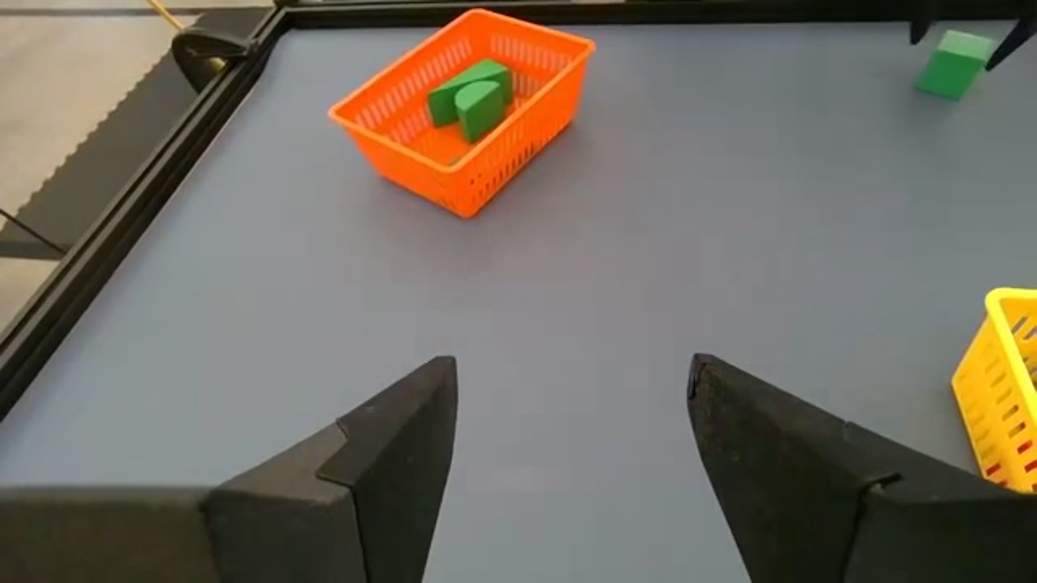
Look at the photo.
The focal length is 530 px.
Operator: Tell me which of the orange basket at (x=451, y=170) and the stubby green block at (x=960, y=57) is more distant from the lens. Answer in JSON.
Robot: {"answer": "stubby green block"}
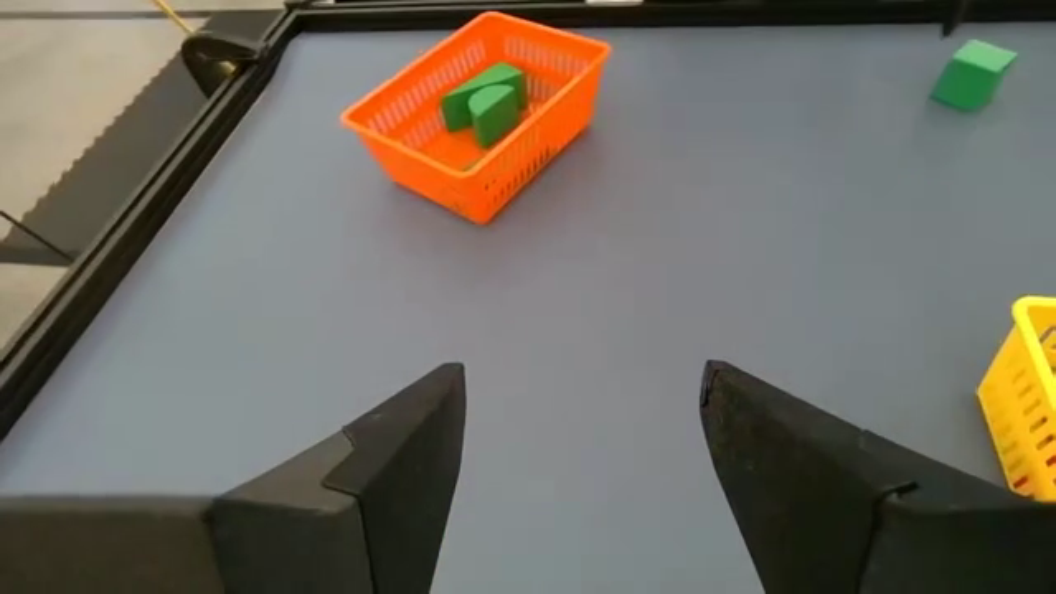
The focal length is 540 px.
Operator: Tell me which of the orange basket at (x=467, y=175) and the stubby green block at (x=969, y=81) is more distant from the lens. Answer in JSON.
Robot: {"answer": "stubby green block"}
